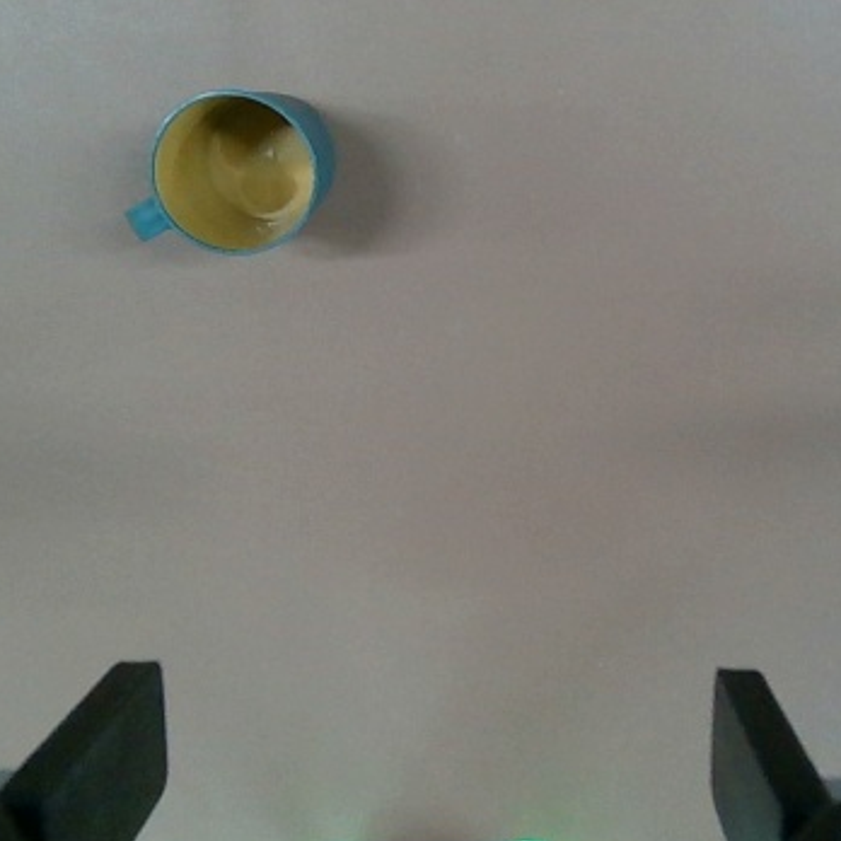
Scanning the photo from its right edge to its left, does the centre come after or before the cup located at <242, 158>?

before

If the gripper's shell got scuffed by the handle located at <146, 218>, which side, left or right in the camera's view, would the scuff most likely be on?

left

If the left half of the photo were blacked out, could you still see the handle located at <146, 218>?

no

